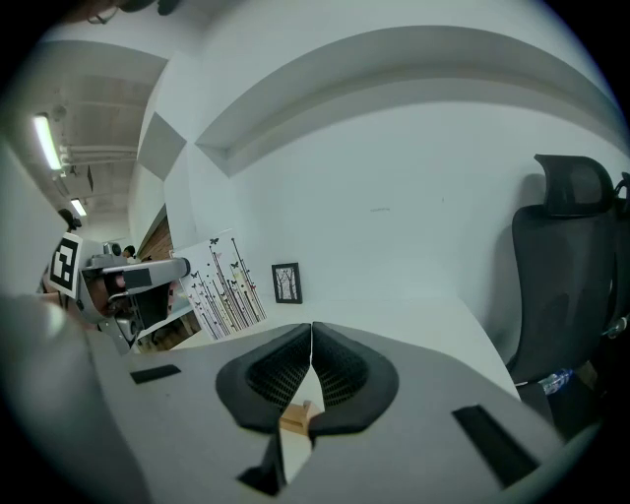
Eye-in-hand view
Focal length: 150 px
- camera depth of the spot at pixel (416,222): 350 mm.
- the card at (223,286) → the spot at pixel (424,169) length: 499 mm.
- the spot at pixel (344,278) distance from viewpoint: 469 mm.
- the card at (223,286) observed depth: 170 mm.
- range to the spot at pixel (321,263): 492 mm.
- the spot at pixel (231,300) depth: 173 mm.
